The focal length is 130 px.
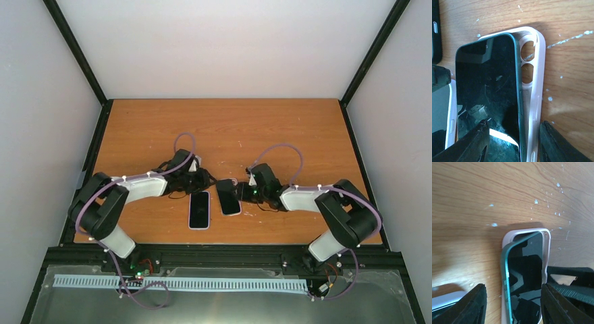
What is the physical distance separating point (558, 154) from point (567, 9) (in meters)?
0.088

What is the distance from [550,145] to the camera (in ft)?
0.236

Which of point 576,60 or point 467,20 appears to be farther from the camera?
point 467,20

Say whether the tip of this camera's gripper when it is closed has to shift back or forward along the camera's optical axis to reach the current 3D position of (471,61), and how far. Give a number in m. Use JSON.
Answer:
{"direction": "forward", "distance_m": 0.027}

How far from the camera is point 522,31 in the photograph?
3.81 inches

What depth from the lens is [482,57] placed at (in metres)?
0.115

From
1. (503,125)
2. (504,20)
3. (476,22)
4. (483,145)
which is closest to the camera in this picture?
(483,145)

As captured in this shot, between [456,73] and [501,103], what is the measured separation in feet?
0.217

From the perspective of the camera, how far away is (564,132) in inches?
3.47

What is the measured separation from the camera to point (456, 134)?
17.0 cm

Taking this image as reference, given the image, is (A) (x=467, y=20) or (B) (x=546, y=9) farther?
(A) (x=467, y=20)

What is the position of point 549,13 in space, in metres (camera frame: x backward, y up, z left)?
(-0.095, 0.049, -0.027)

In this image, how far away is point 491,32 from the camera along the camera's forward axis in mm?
134

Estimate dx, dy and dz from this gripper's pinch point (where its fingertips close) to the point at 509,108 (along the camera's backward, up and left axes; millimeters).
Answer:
(-3, 12, 5)

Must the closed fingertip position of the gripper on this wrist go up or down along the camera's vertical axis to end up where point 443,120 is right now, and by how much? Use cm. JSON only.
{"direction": "down", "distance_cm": 2.0}

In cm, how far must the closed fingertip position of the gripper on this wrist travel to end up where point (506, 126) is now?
0.9

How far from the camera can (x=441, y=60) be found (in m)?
0.204

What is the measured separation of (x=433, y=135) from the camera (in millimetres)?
192

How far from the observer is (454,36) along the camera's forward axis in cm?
18.0

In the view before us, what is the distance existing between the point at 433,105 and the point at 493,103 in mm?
133

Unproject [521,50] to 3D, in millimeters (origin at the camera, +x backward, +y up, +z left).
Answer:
(-110, 26, -7)

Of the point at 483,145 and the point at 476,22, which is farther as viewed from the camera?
the point at 476,22

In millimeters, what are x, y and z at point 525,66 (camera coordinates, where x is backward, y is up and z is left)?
(-107, 12, -10)

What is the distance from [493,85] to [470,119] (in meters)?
0.047

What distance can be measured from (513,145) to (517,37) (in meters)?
0.083

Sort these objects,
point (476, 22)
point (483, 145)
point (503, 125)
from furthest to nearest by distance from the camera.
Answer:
point (476, 22) → point (503, 125) → point (483, 145)

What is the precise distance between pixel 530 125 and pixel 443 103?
0.133 meters
